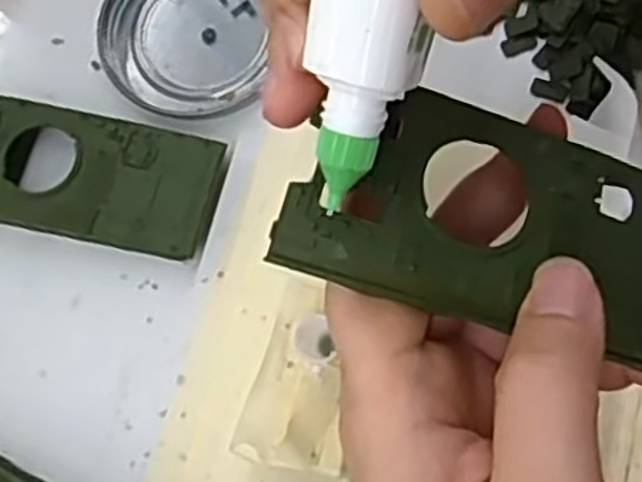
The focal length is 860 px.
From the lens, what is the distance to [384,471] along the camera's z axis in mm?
182

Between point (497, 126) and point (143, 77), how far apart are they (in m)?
0.20

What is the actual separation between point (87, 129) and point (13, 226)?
4.7 centimetres

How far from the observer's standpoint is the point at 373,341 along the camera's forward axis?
0.628ft

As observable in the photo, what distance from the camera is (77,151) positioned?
33.9 cm

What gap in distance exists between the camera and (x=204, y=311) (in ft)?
1.10

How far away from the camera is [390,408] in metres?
0.18

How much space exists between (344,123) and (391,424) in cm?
6.3

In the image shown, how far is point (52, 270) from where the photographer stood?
34.9 cm

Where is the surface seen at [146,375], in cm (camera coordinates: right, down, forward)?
(-6.1, 4.7, 33.5)

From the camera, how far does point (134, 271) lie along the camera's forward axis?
13.52 inches

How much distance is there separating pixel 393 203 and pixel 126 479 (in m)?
0.19

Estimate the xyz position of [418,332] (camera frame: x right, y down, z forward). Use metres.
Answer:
(0.022, 0.020, 0.194)

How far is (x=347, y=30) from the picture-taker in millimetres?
156

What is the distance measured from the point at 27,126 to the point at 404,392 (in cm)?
21.6

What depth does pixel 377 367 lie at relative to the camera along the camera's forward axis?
0.618ft

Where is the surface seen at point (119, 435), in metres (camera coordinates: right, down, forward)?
(-0.069, 0.067, 0.332)
